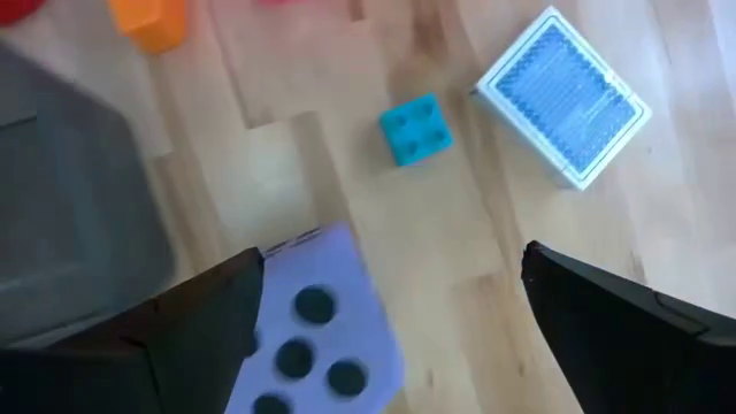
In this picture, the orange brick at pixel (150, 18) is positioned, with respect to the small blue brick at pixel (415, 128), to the left.
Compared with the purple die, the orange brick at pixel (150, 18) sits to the left in the photo.
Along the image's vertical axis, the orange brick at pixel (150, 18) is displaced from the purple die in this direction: up.
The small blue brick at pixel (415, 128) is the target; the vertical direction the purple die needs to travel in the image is up.
